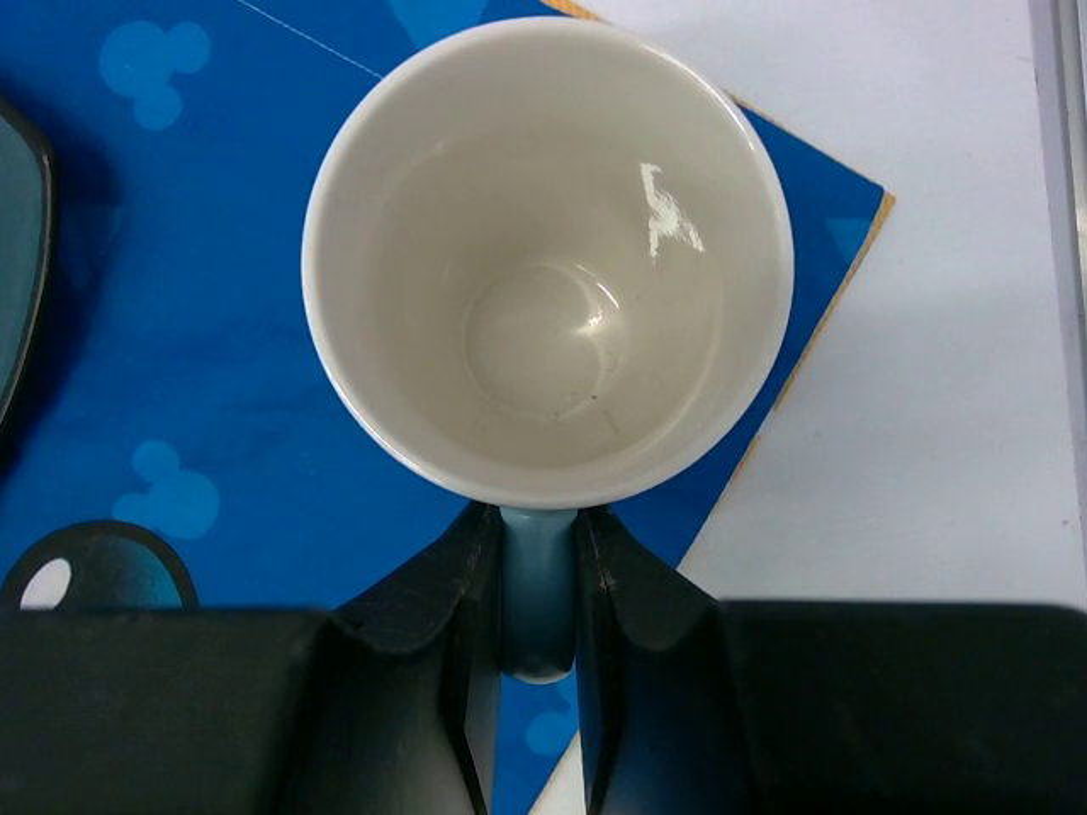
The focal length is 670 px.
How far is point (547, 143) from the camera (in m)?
0.126
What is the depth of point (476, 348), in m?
0.160
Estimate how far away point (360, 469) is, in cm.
21.5
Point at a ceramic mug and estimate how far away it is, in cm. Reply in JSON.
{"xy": [547, 253], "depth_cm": 15.7}
